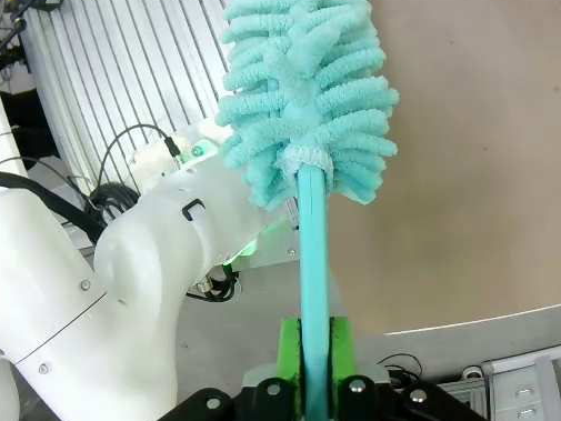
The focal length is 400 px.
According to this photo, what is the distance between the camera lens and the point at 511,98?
0.979ft

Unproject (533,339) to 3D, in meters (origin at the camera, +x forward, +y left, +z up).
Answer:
(1.170, -0.882, -0.440)

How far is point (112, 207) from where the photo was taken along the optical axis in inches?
28.54

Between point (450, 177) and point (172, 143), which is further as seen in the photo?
point (172, 143)

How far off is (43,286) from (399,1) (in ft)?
1.180

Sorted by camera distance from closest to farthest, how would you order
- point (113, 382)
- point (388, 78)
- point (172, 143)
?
point (113, 382), point (388, 78), point (172, 143)

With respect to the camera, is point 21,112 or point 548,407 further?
point 548,407

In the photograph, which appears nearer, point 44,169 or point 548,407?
point 44,169

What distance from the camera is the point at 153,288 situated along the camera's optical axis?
0.320 m

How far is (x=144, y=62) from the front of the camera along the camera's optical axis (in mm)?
602

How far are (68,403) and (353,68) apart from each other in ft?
0.999

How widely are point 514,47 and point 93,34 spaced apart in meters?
0.638

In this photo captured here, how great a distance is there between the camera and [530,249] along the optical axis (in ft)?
1.103

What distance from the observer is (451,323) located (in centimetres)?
40.3

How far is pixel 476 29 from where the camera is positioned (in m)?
0.290

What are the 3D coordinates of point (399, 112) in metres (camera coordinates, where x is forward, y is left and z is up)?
(0.347, -0.106, 0.088)

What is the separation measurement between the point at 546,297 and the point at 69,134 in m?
0.816

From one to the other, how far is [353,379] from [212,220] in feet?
1.045

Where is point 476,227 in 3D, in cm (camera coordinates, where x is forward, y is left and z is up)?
(35.4, -18.5, -1.5)

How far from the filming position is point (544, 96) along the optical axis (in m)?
0.283

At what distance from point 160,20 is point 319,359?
0.591 m

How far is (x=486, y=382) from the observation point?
1235mm

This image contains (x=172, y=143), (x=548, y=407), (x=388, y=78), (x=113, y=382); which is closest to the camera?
(x=113, y=382)
